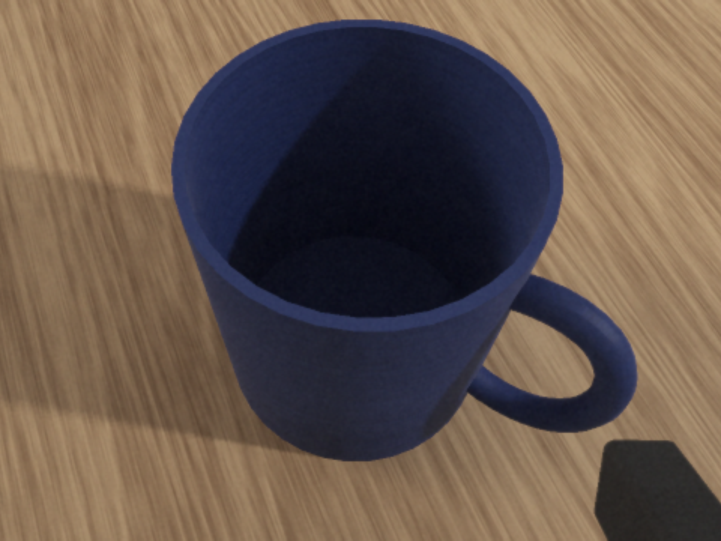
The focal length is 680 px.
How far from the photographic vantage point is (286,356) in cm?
15.6

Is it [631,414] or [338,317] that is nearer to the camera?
[338,317]

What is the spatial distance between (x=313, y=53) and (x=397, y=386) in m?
0.090

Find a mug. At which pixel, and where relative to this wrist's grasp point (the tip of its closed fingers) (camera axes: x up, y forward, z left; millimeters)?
[380,227], offset (47, 154, -19)

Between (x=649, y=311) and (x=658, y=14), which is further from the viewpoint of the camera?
(x=658, y=14)

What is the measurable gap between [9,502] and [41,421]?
0.089 feet

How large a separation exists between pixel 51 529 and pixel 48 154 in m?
0.154

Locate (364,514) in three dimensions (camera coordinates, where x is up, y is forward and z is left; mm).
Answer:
(-79, 219, -1)

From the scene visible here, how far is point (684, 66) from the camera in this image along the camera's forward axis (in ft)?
1.058

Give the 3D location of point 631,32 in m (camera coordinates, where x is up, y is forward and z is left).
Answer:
(0.115, 0.333, -0.131)

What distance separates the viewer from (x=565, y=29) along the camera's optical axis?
332 mm

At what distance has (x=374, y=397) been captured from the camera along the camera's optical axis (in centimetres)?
17.0

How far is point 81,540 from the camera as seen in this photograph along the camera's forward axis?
0.694 ft

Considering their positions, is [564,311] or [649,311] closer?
[564,311]

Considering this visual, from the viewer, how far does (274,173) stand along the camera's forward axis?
0.702 feet

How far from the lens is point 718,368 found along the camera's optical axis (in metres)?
0.248

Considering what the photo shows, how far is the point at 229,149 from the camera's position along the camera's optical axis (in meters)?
0.185

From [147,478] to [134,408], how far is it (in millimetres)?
25
